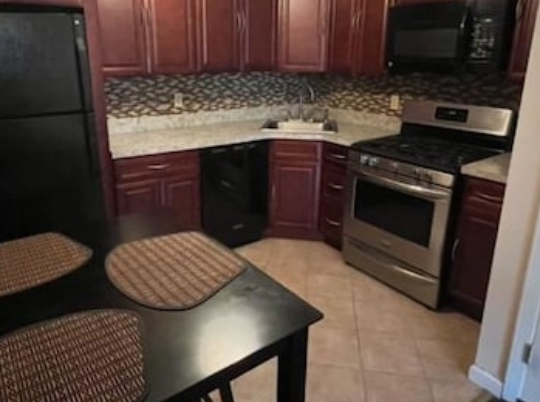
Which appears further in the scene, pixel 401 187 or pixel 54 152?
pixel 401 187

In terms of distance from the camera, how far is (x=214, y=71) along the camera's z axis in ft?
9.78

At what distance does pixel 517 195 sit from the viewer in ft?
5.47

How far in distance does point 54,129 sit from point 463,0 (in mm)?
2402

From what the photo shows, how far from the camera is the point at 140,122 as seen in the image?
3038 mm

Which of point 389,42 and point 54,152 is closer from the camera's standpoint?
point 54,152

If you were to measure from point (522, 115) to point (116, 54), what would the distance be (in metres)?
2.29

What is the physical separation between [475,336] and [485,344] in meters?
0.45

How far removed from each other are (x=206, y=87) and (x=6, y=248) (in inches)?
91.7

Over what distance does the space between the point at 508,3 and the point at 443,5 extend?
1.16 feet

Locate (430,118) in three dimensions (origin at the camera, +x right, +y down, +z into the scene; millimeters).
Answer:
(1100, -585, 2802)

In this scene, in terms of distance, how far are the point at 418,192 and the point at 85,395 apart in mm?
2094

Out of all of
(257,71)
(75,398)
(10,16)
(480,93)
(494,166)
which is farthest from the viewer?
(257,71)

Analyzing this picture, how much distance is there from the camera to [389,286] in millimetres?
2801

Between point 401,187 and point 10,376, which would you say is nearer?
point 10,376

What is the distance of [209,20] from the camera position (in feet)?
9.35

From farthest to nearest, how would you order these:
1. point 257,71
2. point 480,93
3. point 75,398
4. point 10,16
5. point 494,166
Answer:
1. point 257,71
2. point 480,93
3. point 494,166
4. point 10,16
5. point 75,398

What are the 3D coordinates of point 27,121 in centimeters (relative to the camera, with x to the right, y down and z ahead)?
(-123, -41, 196)

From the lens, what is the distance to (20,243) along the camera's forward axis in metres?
1.29

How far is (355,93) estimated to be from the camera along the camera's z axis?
11.4 feet

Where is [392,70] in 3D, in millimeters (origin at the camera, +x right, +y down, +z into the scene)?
(836, -914, 2763)

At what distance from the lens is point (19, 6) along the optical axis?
1.88m

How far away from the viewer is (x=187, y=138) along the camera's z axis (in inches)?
113
